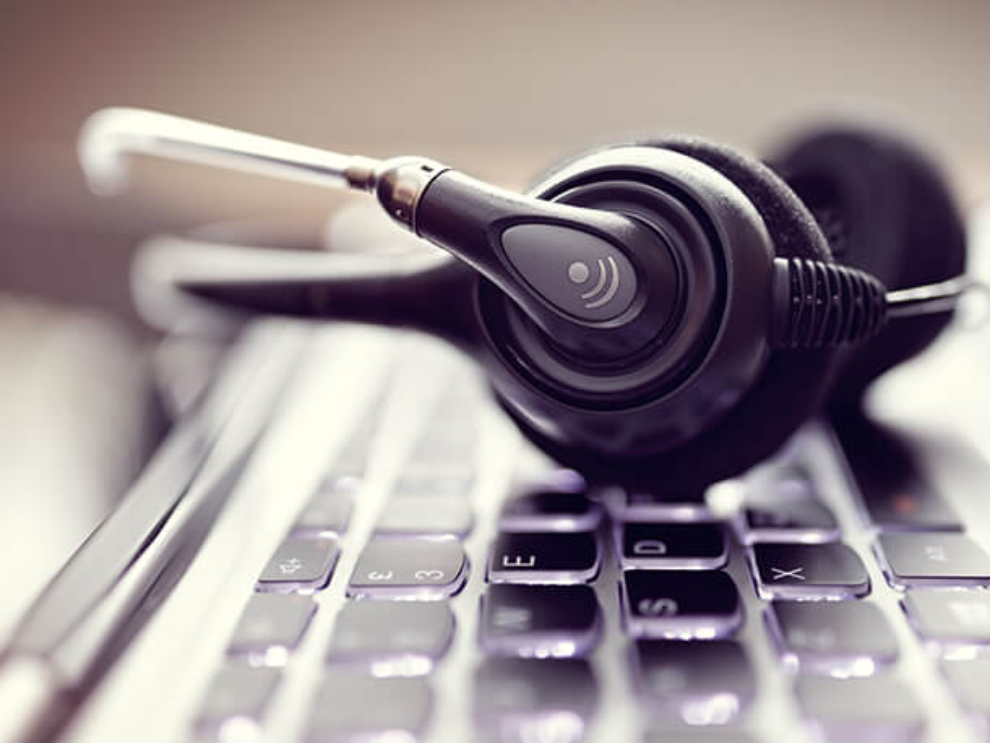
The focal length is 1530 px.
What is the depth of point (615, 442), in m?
0.246
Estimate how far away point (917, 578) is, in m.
0.239
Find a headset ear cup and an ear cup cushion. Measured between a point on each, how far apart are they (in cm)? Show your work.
Headset ear cup: pixel (878, 232), depth ≈ 28.4 cm
Ear cup cushion: pixel (774, 383), depth ≈ 24.7 cm
Gap in the image plane ≈ 3.7 cm
Depth gap = 28.4 − 24.7 = 3.7 cm
Distance = √(gap in the image plane² + depth gap²) = √(3.7² + 3.7²) = 5.2 cm
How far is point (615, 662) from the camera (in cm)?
22.1
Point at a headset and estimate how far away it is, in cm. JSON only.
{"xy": [612, 283], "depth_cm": 23.4}
